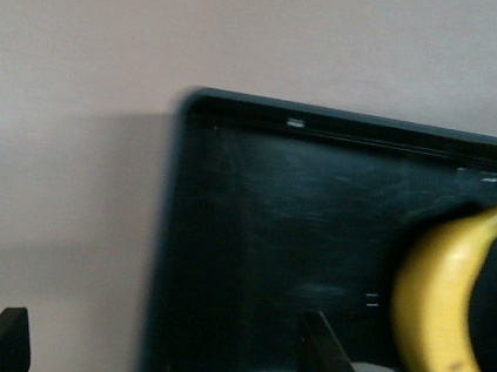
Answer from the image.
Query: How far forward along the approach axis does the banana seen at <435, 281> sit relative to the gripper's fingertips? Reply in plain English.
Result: The forward offset of the banana seen at <435, 281> from the gripper's fingertips along the gripper's pointing direction is 12.0 cm.
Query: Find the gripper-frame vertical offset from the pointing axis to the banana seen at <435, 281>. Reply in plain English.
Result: For the arm to point straight at the banana seen at <435, 281>, its up/down shift in the tool frame is 2.3 cm down.
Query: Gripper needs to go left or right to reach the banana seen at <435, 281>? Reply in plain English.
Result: The lateral correction needed for the banana seen at <435, 281> is to the right.
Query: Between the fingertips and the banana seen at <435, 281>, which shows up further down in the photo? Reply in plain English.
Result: In the photo, the fingertips appear further down.
